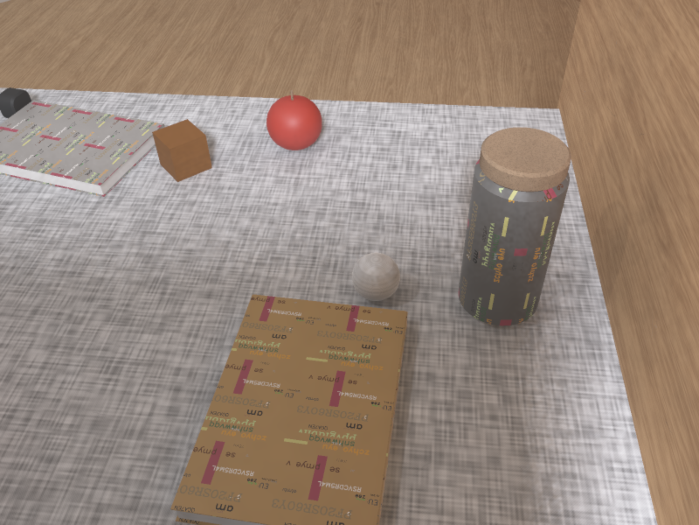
**Question:** how far is the cube @ (183,150) from the ball @ (376,276) in real life
Roughly is fine.
**Answer:** Roughly 26cm.

**Question:** Please tell me the depth of the ball @ (376,276) as seen from the camera. Roughly is fine.
**Answer:** Roughly 52cm.

**Question:** Estimate the real-world distance between the book @ (72,146) and the point at (344,316). Roughly is fine.
**Answer:** Roughly 38cm.

**Question:** Depth estimate for the jar @ (512,223), please. Roughly is fine.
**Answer:** Roughly 45cm.

**Question:** Is the camera closer to the point at (188,411) than to the cube @ (183,150)? Return a boolean.
**Answer:** True

**Question:** In this picture, how far from the camera is the book @ (72,146)? Roughly is fine.
**Answer:** Roughly 71cm.

**Question:** I'd like to know which is nearer the camera: the point at (185,416) or the point at (369,65).
**Answer:** The point at (185,416).

